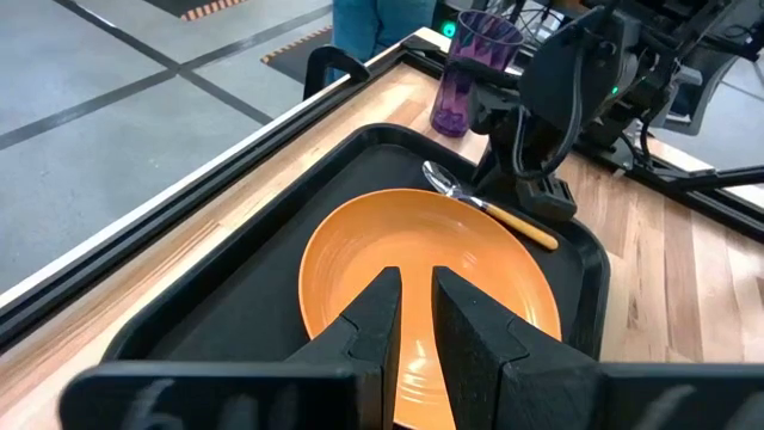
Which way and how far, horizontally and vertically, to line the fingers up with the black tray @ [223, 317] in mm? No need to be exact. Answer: 147 millimetres to the left; 135 millimetres down
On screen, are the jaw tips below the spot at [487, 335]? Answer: no
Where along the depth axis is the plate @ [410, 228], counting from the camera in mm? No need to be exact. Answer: 430 millimetres
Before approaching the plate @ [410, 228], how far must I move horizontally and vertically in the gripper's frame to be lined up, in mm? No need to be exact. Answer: 17 millimetres to the right; 102 millimetres down
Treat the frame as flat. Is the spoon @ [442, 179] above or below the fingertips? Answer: above
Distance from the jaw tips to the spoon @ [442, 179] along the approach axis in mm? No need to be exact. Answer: 386 millimetres
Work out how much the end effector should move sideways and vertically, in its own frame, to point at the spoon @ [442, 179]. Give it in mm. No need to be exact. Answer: 62 millimetres to the right; 67 millimetres down
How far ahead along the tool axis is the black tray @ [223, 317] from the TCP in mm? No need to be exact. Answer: 182 millimetres
